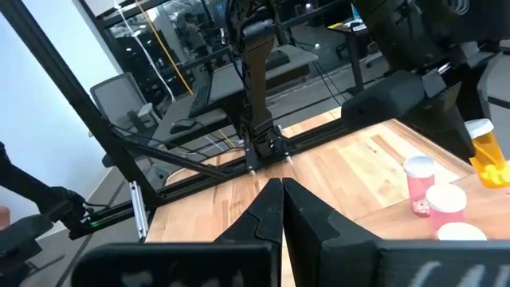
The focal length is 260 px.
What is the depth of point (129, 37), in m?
3.318
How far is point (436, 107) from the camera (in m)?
0.223
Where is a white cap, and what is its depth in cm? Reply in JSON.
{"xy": [445, 196], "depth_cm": 20.6}
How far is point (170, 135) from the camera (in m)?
1.086
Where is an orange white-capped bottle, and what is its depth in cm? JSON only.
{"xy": [488, 162], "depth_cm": 25.3}
